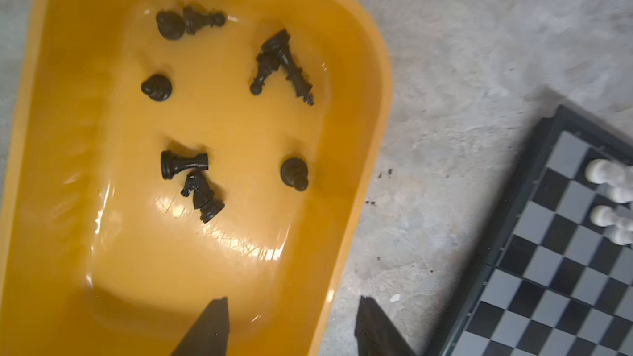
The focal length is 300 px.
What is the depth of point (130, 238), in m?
0.207
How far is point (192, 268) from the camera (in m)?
0.216
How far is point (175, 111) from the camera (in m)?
0.199
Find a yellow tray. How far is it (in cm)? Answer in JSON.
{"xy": [65, 182], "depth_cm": 17.0}
